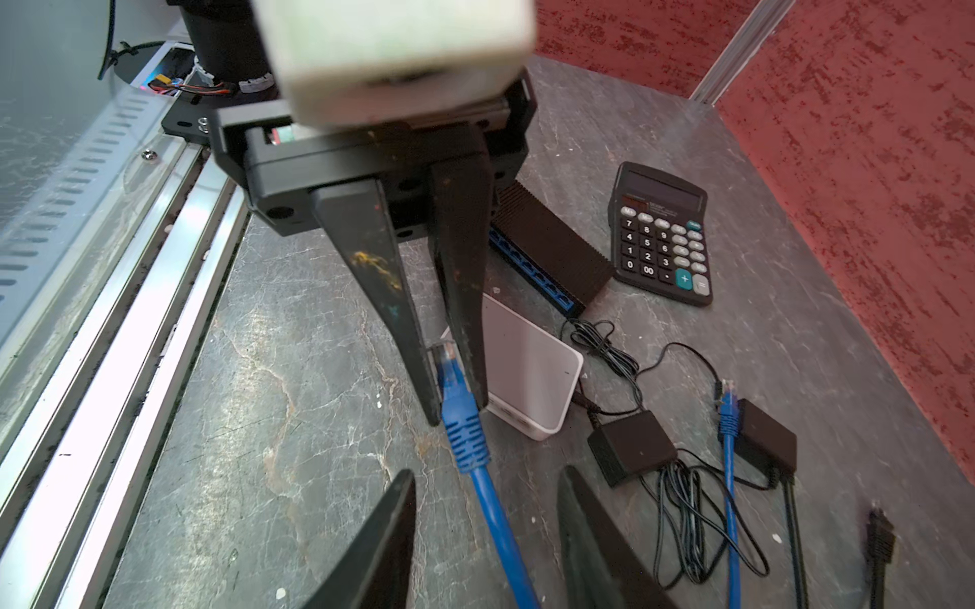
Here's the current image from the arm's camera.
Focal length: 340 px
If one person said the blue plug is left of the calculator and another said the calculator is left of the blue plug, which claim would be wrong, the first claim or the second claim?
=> the second claim
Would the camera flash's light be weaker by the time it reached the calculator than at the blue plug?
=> yes
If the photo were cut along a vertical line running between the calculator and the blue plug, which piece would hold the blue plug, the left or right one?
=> left
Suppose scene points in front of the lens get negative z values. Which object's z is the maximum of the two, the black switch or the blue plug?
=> the blue plug
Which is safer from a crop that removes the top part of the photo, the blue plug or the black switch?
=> the blue plug
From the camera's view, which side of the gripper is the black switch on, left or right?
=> right
